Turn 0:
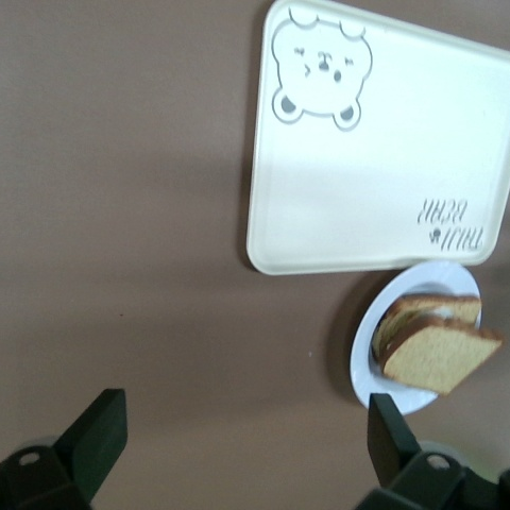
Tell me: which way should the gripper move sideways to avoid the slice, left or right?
left

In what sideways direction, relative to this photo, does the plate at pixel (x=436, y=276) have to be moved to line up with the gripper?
left

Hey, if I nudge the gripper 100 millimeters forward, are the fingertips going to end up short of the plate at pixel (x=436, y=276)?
yes

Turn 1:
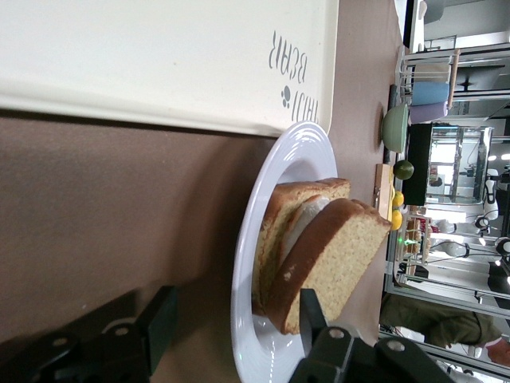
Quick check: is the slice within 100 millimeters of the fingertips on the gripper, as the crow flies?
yes

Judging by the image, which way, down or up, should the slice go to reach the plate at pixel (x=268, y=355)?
down

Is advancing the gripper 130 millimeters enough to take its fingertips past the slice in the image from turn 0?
no

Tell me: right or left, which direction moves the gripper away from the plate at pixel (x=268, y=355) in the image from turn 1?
left

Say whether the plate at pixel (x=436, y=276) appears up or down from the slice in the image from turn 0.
up

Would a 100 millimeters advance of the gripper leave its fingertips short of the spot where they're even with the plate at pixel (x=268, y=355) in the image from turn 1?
no

